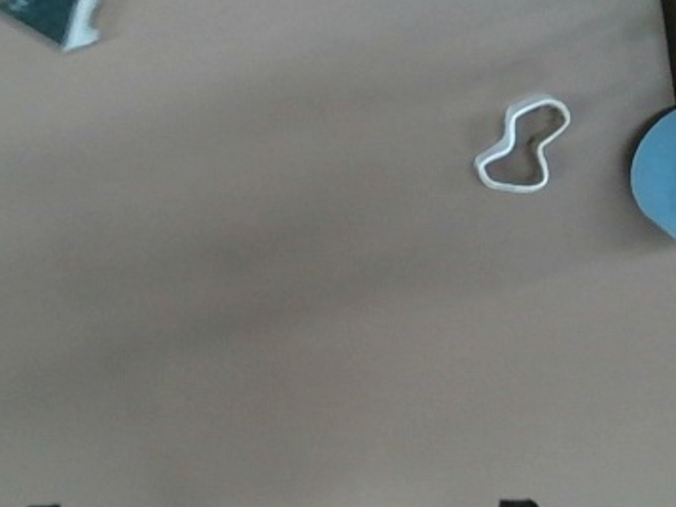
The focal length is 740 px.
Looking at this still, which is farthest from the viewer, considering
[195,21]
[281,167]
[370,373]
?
[370,373]

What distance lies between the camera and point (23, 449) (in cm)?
52.5

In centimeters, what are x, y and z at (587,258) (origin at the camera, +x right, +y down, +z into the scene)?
(15.6, 0.3, 45.9)

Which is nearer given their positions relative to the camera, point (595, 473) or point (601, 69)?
point (601, 69)

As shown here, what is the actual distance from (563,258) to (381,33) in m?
0.179

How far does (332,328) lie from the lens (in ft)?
1.577

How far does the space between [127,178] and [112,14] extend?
9.7cm

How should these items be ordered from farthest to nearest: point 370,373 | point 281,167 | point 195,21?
point 370,373, point 281,167, point 195,21

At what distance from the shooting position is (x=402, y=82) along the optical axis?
42.2 cm

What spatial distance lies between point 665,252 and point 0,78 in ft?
1.364

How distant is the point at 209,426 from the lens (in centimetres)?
51.3

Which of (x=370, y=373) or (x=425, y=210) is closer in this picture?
(x=425, y=210)

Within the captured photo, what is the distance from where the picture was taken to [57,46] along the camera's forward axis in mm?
420

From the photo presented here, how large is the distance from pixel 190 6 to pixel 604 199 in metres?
0.269

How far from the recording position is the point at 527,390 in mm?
494

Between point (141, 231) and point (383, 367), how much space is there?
0.595 ft

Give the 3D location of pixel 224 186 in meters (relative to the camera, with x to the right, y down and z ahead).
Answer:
(-0.069, -0.041, 0.448)

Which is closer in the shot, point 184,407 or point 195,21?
point 195,21

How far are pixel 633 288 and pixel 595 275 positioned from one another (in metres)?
0.027

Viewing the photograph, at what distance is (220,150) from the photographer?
1.442ft

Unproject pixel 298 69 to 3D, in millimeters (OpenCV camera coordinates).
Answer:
(-23, -106, 421)

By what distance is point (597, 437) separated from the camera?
506 millimetres

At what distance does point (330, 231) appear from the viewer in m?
0.457
